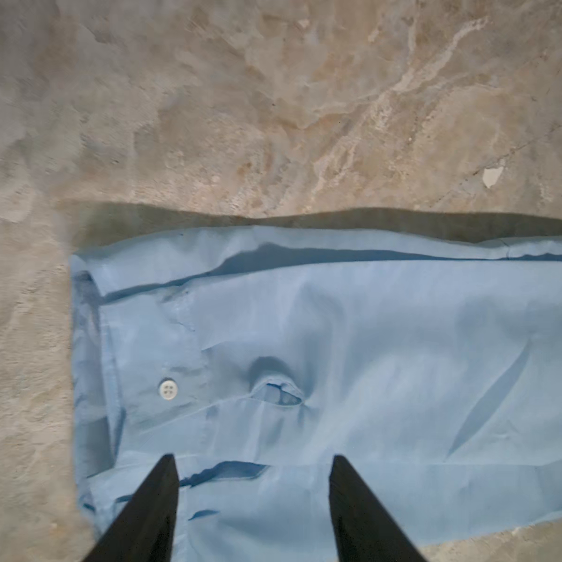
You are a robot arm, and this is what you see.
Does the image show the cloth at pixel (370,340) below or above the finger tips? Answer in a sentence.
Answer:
In the image, the cloth at pixel (370,340) is above the finger tips.
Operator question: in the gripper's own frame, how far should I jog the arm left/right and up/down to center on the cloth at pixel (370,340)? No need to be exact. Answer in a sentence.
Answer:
The gripper should go 0.09 m to the right and 0.05 m down.
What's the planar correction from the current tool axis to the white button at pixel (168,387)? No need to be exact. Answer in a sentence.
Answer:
Move the gripper 0.06 m to the left and 0.07 m down.
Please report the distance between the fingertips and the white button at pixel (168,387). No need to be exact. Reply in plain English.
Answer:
Distance from the fingertips to the white button at pixel (168,387): 0.14 m.
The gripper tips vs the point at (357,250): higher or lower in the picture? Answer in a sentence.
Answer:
In the picture, the gripper tips appear lower than the point at (357,250).
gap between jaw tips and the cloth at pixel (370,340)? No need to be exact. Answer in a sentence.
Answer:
Measured from the fingertips, the cloth at pixel (370,340) is 0.17 m away.
